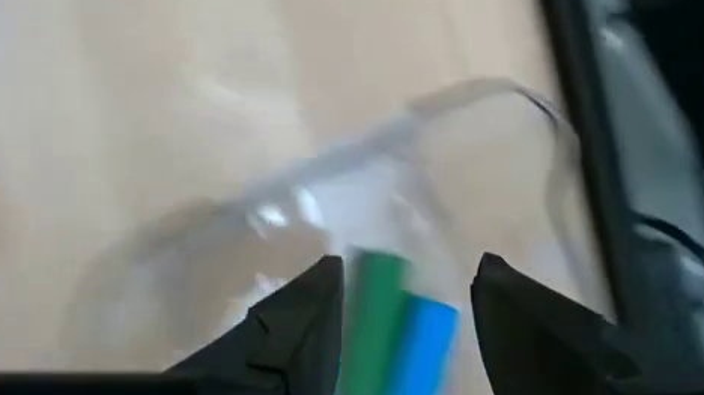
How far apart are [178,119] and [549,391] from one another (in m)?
0.207

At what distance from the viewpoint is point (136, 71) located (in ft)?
0.750

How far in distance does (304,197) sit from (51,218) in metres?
0.113

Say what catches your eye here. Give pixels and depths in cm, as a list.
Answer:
- blue block [418, 374]: 24.3 cm
- green block [373, 326]: 24.5 cm

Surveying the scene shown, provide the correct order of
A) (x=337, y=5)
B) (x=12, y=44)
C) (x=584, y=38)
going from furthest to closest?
(x=584, y=38) → (x=337, y=5) → (x=12, y=44)

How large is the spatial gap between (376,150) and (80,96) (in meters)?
0.142

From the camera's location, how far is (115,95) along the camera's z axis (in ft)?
0.742

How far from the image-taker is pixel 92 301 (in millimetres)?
223

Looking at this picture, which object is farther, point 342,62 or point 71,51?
point 342,62

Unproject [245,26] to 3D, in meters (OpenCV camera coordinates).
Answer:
(-0.052, -0.085, 0.242)

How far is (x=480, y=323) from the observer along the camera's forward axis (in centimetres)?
10.1

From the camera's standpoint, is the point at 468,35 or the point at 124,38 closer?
the point at 124,38

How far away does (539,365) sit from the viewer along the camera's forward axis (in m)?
0.074

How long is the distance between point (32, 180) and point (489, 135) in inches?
8.98

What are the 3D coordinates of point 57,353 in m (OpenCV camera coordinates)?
(-0.129, 0.069, 0.219)

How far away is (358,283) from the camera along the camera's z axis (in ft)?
0.825

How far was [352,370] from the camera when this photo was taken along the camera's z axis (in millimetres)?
243

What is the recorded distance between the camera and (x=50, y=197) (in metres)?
0.219
